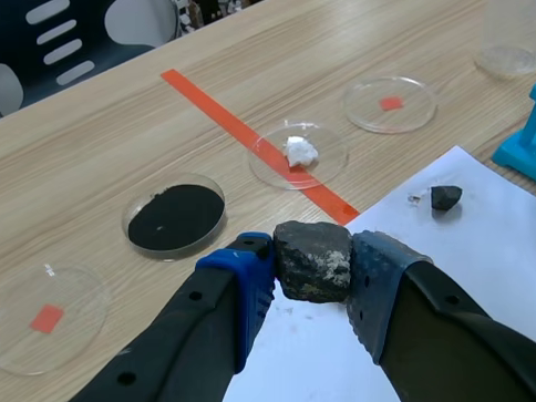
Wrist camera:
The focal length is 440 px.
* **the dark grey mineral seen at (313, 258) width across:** 2.5 centimetres
